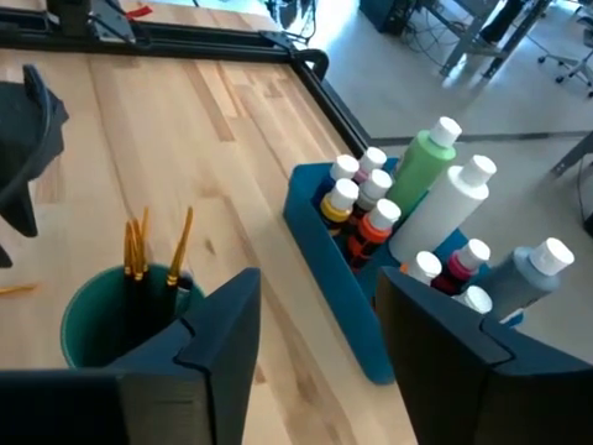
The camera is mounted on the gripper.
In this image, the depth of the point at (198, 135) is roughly 1.8 feet.
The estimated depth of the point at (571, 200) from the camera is 8.5 feet.
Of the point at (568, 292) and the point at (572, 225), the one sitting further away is the point at (572, 225).
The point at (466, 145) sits 8.5 feet from the camera.
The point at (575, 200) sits 8.5 feet from the camera.
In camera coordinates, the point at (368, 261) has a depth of 1.6 feet.
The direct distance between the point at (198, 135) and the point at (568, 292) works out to 7.0 feet.
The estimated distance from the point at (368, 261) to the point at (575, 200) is 8.9 feet.
